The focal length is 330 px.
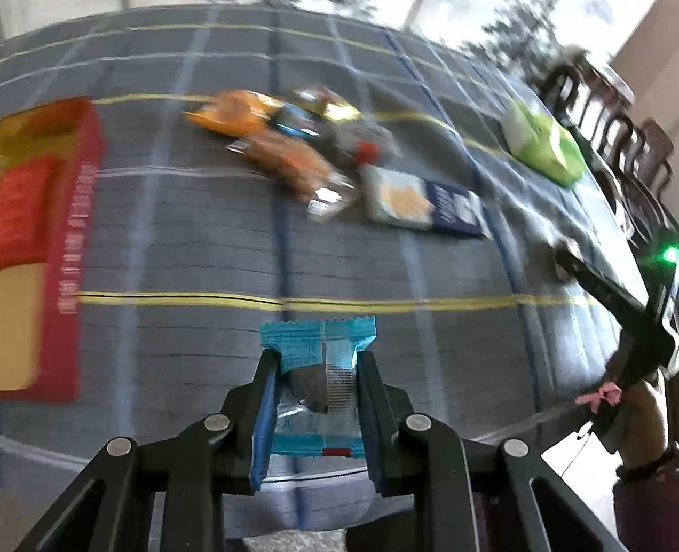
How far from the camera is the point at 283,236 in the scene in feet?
0.756

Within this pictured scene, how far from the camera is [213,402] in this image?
16.8 centimetres

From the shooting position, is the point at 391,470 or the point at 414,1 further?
the point at 414,1

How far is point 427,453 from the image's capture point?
6.5 cm

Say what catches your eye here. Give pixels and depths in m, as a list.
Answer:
- green tissue pack (542,143): 0.364 m
- open red toffee box (64,255): 0.145 m
- plaid-covered worktop (192,245): 0.207 m
- pale cracker packet (421,202): 0.266 m
- blue snack packet (315,373): 0.105 m

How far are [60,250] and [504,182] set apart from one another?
1.412 ft

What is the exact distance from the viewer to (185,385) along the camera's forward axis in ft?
0.550

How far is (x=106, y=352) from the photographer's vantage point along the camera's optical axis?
0.524ft

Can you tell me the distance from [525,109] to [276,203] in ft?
1.264

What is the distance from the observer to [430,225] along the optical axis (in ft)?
0.859

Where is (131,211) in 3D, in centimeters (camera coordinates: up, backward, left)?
(4.8, -20.4, 15.2)

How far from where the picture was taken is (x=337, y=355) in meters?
0.108

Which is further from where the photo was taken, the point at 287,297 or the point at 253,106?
the point at 253,106

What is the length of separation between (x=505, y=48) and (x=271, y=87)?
1218mm

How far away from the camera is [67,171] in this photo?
0.148 m

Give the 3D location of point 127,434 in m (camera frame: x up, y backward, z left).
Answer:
(-0.092, -0.144, 0.120)

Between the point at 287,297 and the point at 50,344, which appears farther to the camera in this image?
the point at 287,297

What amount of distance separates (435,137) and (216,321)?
0.287 metres
